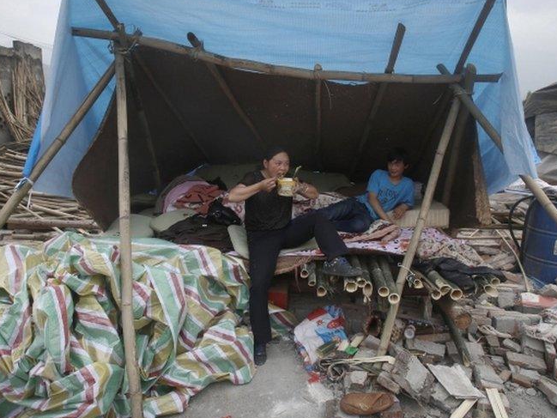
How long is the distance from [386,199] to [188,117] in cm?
258

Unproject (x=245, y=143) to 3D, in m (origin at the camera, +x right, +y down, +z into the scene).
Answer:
(-0.43, -0.86, 5.19)

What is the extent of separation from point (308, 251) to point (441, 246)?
4.13ft

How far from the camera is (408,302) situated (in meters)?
3.76

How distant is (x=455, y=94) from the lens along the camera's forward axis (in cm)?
342

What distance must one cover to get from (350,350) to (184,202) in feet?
8.64

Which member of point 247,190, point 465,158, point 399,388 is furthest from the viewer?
point 465,158

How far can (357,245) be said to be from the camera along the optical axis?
3588 mm

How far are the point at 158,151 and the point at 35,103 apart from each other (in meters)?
12.6

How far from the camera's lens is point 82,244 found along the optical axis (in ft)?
9.61

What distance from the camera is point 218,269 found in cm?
327

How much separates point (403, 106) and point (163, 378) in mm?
3426

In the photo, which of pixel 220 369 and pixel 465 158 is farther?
pixel 465 158

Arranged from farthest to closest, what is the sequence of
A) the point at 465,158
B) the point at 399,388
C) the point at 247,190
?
the point at 465,158 → the point at 247,190 → the point at 399,388

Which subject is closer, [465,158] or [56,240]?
[56,240]

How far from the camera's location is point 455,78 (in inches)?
134

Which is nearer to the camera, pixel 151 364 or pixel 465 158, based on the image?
pixel 151 364

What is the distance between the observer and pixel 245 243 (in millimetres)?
3790

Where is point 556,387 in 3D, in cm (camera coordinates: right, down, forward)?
(195, 125, 274)

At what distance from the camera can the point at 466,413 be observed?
250 centimetres

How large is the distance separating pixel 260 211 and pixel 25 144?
41.4ft

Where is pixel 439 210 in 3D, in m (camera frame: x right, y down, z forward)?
(1.81, 0.02, 4.37)

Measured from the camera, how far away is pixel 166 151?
5119 mm
